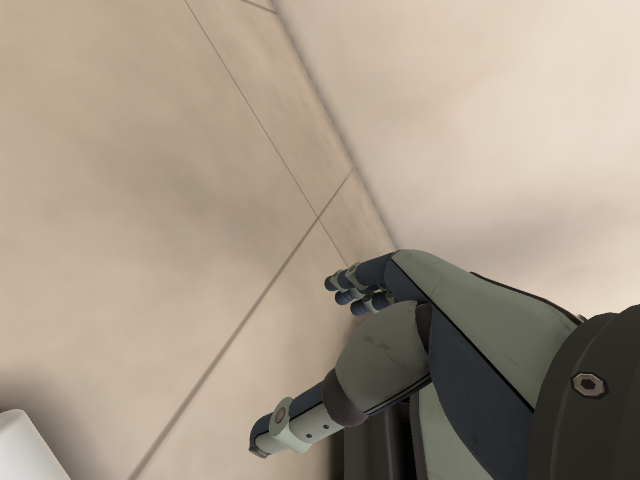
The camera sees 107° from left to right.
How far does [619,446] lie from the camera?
0.028m

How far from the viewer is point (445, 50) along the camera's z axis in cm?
55.4

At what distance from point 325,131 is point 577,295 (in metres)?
0.951

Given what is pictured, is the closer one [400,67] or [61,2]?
[61,2]

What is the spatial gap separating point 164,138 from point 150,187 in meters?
0.069

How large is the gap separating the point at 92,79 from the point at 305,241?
333 mm

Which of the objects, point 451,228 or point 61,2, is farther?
point 451,228

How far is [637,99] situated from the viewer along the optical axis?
1.634 feet

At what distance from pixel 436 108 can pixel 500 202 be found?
0.330 m

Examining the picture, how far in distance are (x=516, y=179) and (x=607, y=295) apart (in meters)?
0.494

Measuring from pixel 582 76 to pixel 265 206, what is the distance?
723mm

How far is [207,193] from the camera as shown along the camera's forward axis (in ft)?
1.001

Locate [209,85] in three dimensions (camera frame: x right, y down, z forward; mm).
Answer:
(-168, -234, 360)

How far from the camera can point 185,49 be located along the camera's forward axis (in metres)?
0.341

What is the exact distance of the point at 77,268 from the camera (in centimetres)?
19.0

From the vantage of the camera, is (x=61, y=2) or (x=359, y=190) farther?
(x=359, y=190)

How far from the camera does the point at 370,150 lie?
28.80 inches

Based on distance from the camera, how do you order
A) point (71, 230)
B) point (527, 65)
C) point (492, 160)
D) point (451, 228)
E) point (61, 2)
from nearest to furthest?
point (71, 230) < point (61, 2) < point (527, 65) < point (492, 160) < point (451, 228)

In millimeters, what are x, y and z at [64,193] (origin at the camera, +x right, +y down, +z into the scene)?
(-211, -38, 196)

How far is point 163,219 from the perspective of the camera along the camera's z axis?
25.3 cm

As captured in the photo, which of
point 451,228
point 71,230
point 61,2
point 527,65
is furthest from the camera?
point 451,228

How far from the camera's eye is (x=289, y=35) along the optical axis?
2.098 ft

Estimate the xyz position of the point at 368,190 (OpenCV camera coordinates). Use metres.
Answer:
(0.165, -0.168, 0.804)
